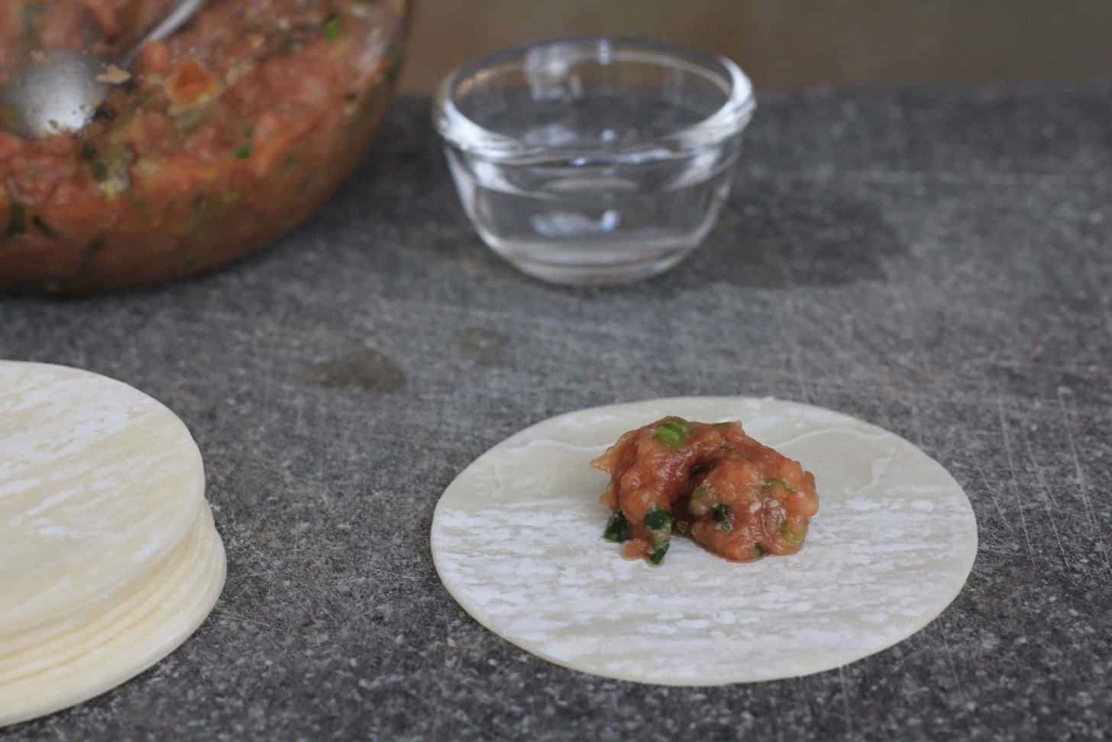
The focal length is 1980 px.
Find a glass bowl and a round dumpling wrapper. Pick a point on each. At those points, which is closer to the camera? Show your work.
Glass bowl: pixel (594, 153), depth ≈ 45.3 cm
Round dumpling wrapper: pixel (699, 593), depth ≈ 37.9 cm
Compare the depths: 37.9 < 45.3
Answer: round dumpling wrapper
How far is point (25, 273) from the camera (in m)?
0.463
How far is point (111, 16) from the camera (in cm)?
43.9
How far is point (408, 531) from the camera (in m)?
0.406
